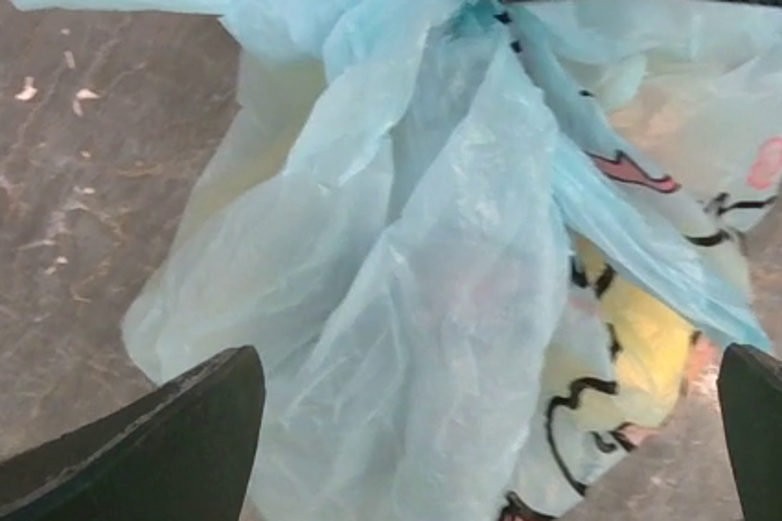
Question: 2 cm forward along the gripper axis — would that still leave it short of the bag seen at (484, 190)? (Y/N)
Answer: Y

